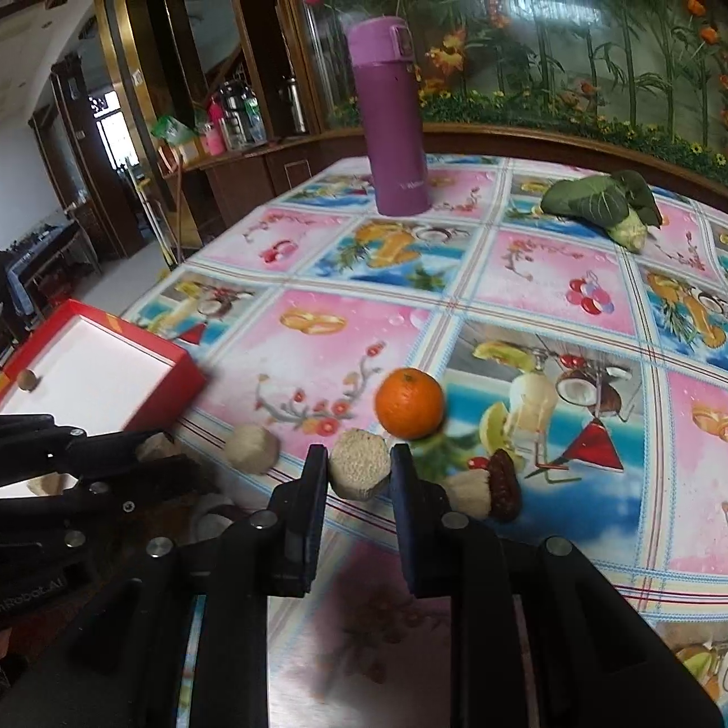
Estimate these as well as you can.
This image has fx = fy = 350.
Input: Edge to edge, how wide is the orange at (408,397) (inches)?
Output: 1.3 in, roughly.
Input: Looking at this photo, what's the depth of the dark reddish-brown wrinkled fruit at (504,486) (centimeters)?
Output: Roughly 13.0 cm from the viewpoint.
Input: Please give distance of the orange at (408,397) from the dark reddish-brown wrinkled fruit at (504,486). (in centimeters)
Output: ~5.7 cm
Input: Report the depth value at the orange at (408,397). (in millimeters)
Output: About 149 mm from the camera.
